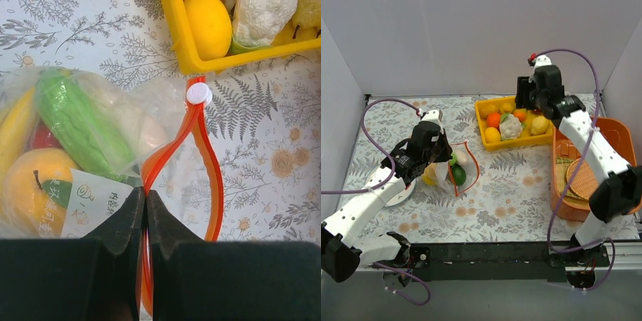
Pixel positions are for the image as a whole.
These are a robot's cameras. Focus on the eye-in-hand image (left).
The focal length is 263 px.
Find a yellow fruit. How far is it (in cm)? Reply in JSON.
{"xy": [32, 180], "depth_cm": 21.7}
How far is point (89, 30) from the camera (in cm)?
33.8
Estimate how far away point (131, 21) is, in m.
0.354
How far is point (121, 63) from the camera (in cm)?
34.9
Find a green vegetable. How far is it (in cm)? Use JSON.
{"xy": [76, 123], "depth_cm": 22.6}
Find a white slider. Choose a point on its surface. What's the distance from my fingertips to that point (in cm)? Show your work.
Where the fingertips would meet: pixel (145, 194), depth ≈ 14.9 cm
White slider: pixel (197, 94), depth ≈ 16.3 cm
Forward = object depth - fingertip depth = 16.3 - 14.9 = 1.4 cm
Right of the fingertips ≈ 3.2 cm
Down from the fingertips ≈ -6.1 cm
Total distance = √(forward² + right² + down²) = √(1.4² + 3.2² + (-6.1)²) = 7.0 cm
